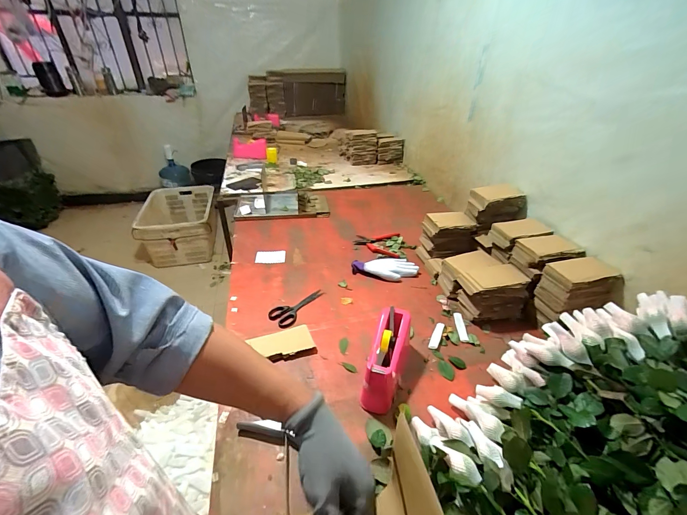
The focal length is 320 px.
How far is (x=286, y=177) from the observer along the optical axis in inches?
66.76

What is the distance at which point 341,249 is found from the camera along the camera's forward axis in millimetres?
1158

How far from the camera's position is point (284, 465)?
56.1 cm

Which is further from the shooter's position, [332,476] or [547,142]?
[547,142]

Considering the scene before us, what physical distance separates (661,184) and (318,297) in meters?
0.818

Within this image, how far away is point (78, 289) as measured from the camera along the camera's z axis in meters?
0.290

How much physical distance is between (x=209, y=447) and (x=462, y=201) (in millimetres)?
1404

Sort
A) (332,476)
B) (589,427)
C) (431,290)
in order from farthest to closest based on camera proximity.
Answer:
1. (431,290)
2. (589,427)
3. (332,476)

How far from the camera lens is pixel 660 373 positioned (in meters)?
0.481

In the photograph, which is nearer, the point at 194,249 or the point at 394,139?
the point at 394,139

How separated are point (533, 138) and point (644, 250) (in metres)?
0.519

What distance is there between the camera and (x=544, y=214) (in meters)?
0.967

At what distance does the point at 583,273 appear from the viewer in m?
0.752

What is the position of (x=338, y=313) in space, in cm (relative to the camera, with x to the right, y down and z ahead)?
(-1.4, 15.3, 87.8)

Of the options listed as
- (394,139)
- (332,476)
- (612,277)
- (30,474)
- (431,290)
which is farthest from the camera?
(394,139)

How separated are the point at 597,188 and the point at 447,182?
715mm

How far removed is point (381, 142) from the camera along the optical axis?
179.7 centimetres

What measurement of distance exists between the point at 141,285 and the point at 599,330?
71.7 centimetres

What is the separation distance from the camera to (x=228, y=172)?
1.706 m

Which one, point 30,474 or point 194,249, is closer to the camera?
point 30,474

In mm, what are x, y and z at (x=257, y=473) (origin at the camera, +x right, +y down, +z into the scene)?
(-148, 371, 554)

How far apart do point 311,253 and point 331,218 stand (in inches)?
9.82

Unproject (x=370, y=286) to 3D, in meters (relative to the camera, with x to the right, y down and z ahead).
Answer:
(0.082, 0.087, 0.977)
